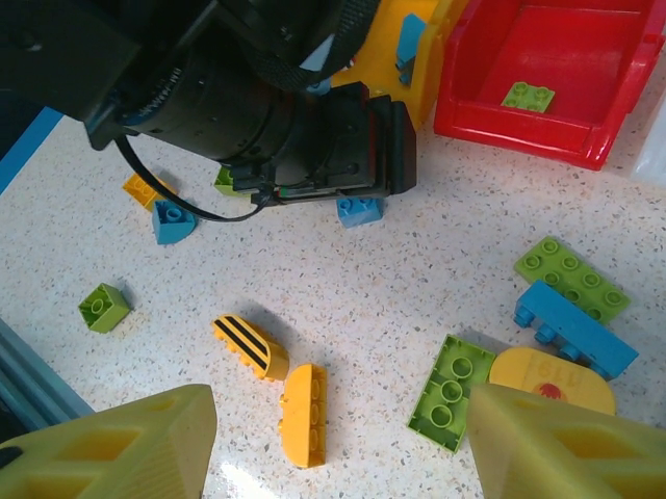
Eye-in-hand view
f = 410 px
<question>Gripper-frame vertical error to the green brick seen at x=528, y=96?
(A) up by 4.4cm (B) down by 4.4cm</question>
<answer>A</answer>
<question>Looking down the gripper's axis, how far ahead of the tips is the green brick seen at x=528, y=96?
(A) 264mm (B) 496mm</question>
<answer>A</answer>
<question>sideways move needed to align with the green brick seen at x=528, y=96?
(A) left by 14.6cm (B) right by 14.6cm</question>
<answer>B</answer>
